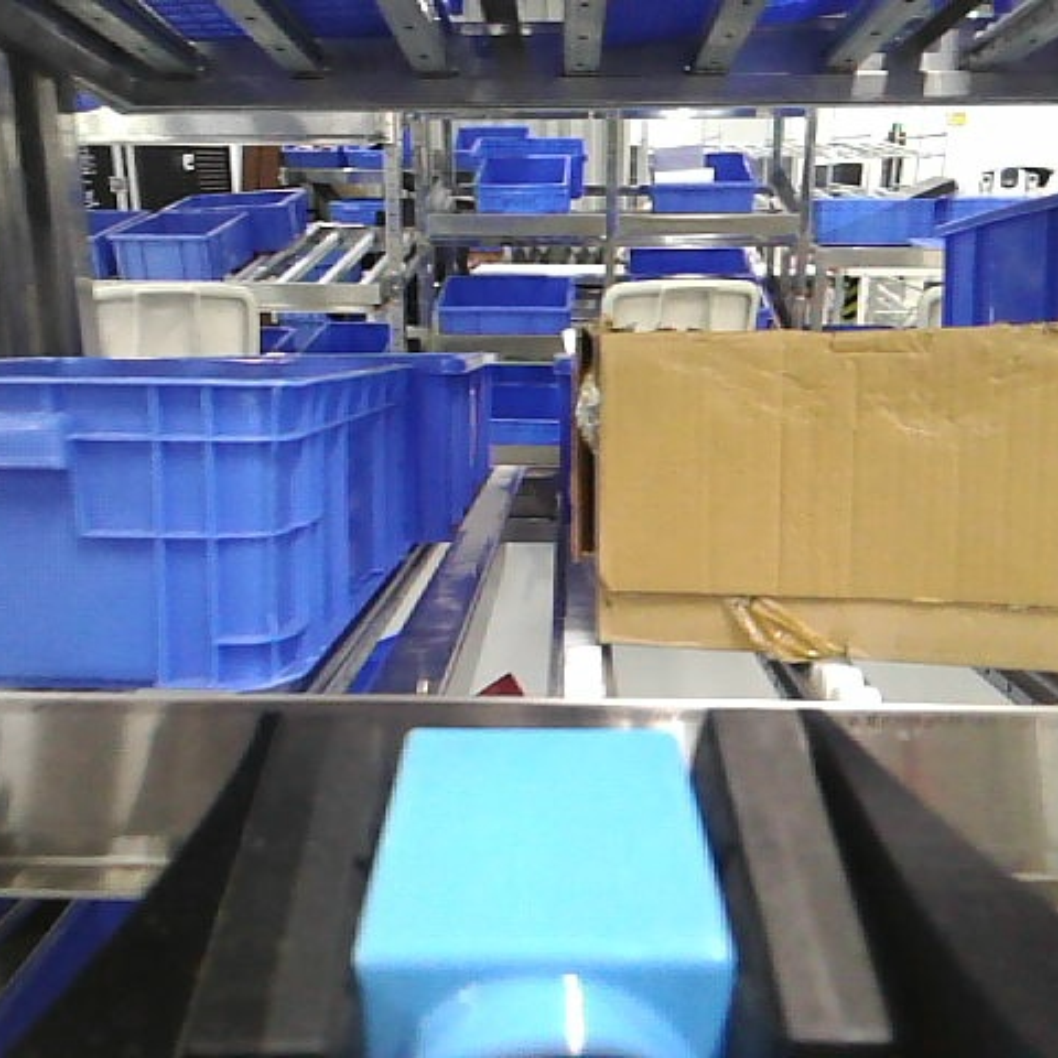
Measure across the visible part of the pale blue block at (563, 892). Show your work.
Real size ≈ 2.8 cm
Edges: (366, 892), (721, 892)
Apparent size = 721 - 366 = 355 px
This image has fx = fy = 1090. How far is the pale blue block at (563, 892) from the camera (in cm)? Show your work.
Distance from the camera = focal length · real size / apparent size = 1090 · 2.8 / 355 = 8.6 cm
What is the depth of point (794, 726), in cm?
10.7
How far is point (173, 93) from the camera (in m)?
1.098
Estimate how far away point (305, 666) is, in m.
0.584
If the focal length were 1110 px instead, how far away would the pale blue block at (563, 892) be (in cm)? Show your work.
Distance from the camera = focal length · real size / apparent size = 1110 · 2.8 / 355 = 8.8 cm
